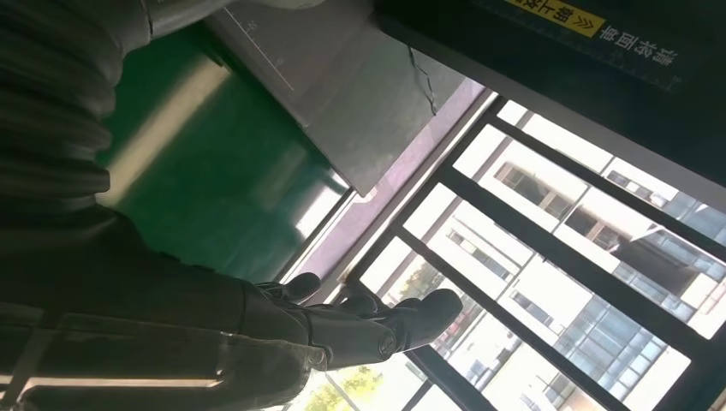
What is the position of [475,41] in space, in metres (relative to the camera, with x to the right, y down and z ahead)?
(0.117, -0.174, 0.377)

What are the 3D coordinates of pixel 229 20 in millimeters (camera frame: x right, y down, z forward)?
(-109, -156, 300)

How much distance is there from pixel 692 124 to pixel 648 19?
10.5 centimetres

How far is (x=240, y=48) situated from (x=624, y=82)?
0.337 metres

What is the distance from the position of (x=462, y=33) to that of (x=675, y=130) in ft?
0.691

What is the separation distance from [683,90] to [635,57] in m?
0.047

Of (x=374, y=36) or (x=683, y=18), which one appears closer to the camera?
(x=683, y=18)

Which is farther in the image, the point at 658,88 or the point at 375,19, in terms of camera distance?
the point at 375,19

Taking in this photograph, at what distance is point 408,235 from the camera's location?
9.002ft

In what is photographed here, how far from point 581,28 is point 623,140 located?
115mm

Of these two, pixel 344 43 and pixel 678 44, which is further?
pixel 344 43

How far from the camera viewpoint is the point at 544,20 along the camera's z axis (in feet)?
1.165

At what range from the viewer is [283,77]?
38.2 cm

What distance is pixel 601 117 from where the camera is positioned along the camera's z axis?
0.316 m

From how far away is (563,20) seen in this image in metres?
0.348

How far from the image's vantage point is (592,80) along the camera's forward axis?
32.5 cm

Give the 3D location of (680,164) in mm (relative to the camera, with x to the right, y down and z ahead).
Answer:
(252, -36, 289)

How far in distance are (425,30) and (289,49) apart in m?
0.151

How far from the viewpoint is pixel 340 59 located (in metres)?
0.434

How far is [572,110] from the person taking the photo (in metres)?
0.328

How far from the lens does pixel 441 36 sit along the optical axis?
393 mm
